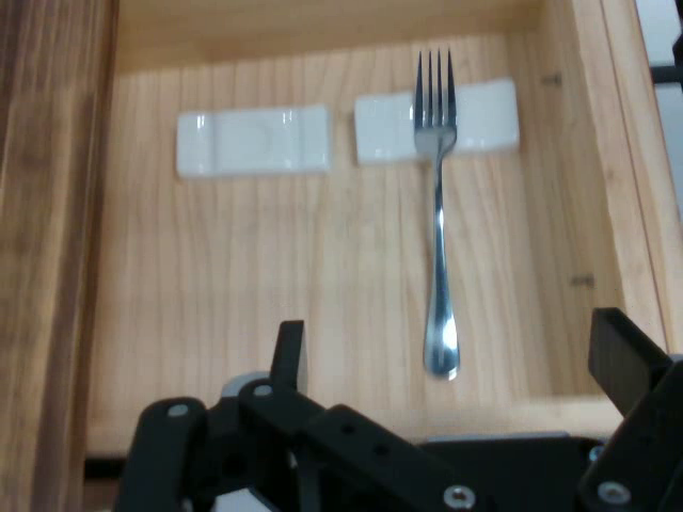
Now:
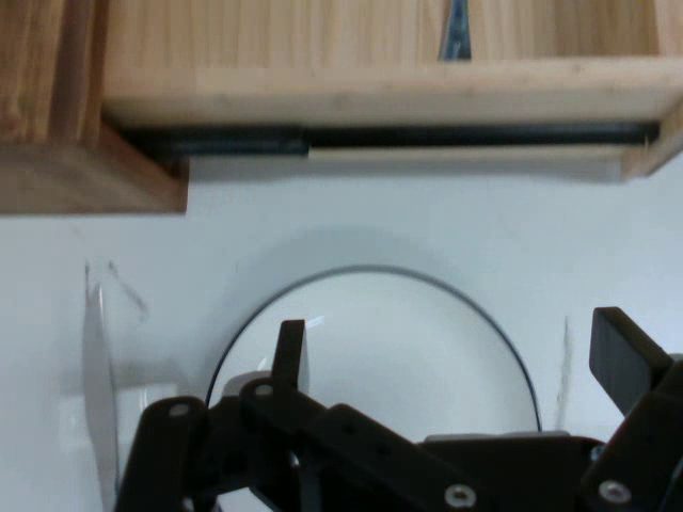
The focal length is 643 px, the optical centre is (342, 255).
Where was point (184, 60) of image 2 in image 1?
[176, 347]
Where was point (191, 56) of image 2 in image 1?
[183, 342]
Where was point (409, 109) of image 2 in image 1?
hidden
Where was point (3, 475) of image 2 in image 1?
out of view
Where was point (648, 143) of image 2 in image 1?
hidden
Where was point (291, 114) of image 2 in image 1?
hidden
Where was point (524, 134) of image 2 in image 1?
hidden
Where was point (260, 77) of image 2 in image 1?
hidden
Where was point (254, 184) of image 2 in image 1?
hidden
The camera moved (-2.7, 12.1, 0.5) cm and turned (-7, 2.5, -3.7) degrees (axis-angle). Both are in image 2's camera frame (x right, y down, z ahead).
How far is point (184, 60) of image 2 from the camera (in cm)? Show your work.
Same point in image 1: (176, 347)
Lens distortion: small
With the camera's turn undone = (176, 347) rotated by (7, -2.5, 3.7) degrees = (144, 257)
Shift in y = 257 - 60 = 197 px
Pixels from centre = 257 - 255 = 2 px
Depth = (focal length · move down - pixels from centre · move ahead) / shift = (643 · 12.1 - 2 · 0.5) / 197 = (7780.3 - 1) / 197 = 7779.3 / 197 = 39.5 cm
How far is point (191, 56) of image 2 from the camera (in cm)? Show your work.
Same point in image 1: (183, 342)
Lens distortion: small
With the camera's turn undone = (183, 342) rotated by (7, -2.5, 3.7) degrees = (151, 252)
Shift in y = 252 - 56 = 196 px
Pixels from centre = 252 - 255 = -3 px
Depth = (focal length · move down - pixels from centre · move ahead) / shift = (643 · 12.1 - (-3) · 0.5) / 196 = (7780.3 - (-1.5)) / 196 = 7781.8 / 196 = 39.7 cm
